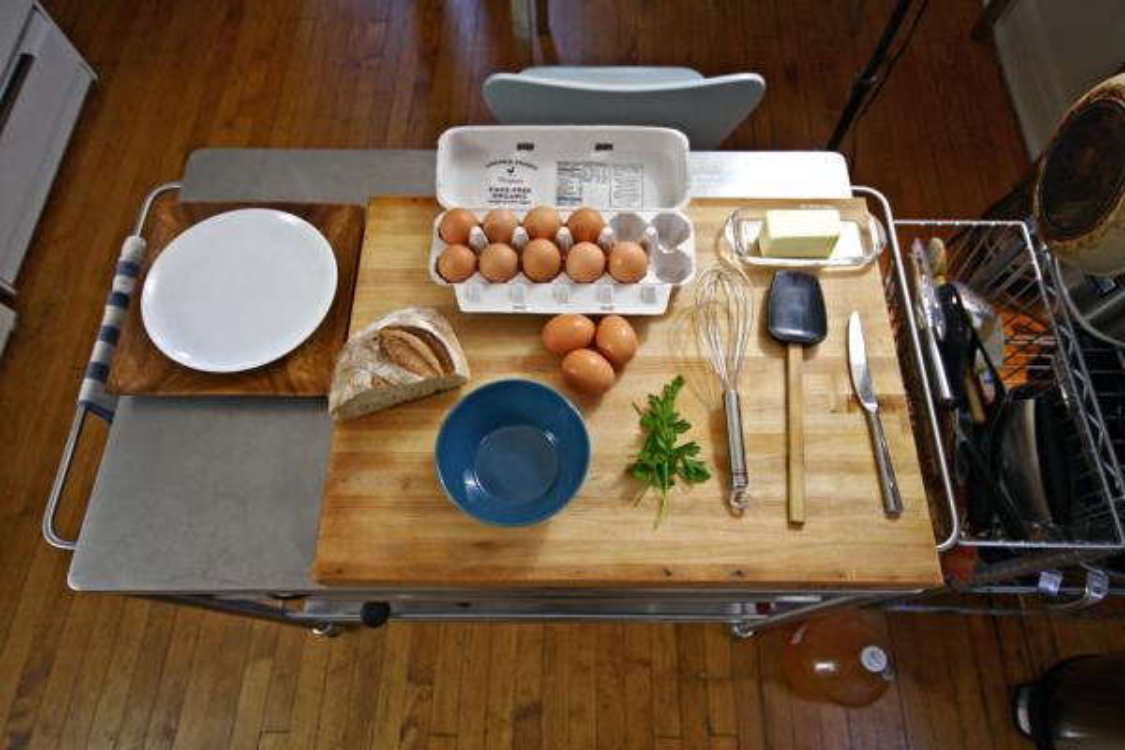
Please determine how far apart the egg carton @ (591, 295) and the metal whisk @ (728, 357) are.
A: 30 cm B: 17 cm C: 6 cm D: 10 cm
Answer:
B
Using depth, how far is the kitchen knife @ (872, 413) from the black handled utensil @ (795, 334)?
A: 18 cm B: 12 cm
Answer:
B
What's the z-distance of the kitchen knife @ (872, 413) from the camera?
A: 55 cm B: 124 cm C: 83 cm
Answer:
C
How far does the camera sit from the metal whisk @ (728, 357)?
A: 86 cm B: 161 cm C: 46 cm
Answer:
A
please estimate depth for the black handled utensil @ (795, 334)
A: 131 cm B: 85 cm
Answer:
B
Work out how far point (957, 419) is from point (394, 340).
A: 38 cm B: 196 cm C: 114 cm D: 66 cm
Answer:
D
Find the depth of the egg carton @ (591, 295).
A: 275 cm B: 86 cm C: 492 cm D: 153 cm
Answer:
B
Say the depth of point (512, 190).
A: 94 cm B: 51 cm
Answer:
A
